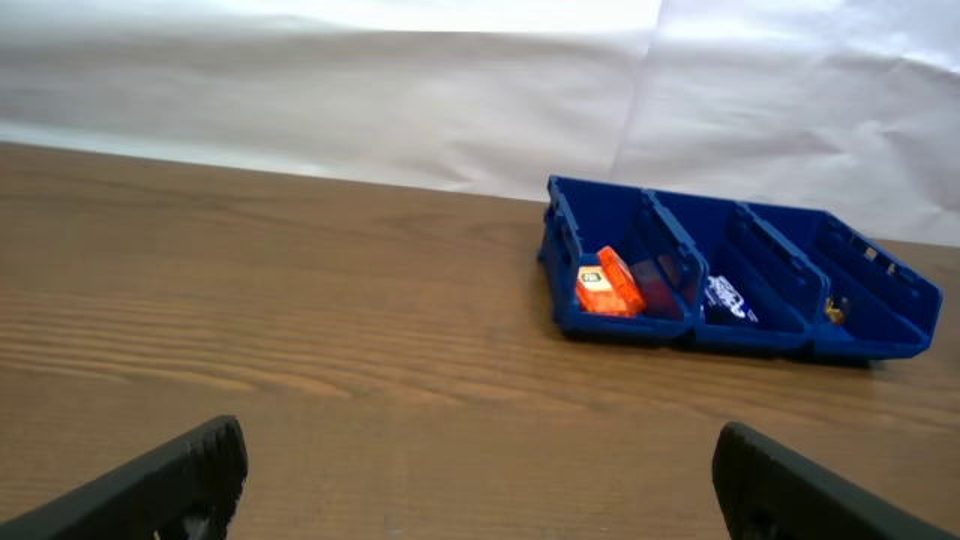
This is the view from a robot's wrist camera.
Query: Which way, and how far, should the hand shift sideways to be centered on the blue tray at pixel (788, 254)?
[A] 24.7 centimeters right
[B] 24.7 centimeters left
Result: [A]
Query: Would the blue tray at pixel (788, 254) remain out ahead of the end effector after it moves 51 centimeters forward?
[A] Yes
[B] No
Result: [B]
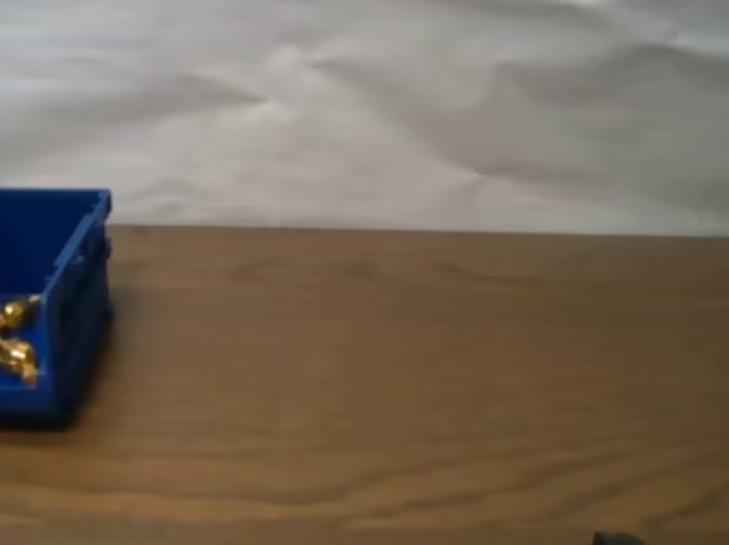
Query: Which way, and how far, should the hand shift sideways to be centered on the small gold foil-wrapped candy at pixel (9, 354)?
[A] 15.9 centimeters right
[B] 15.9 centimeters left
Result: [B]
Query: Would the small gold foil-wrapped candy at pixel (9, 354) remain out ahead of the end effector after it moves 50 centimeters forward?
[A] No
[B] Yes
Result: [A]
